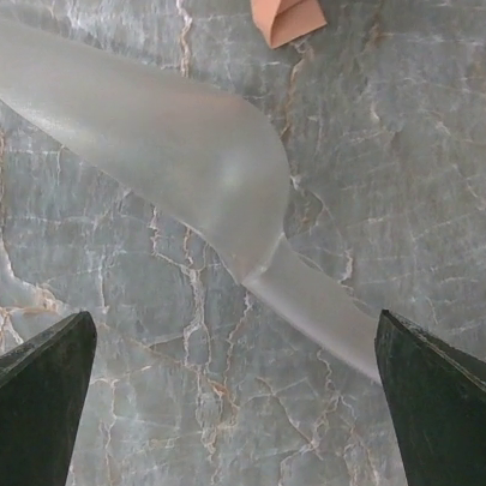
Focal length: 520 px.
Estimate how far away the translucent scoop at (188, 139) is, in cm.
19.2
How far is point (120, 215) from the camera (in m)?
0.198
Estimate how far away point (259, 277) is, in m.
0.211
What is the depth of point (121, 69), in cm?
18.2
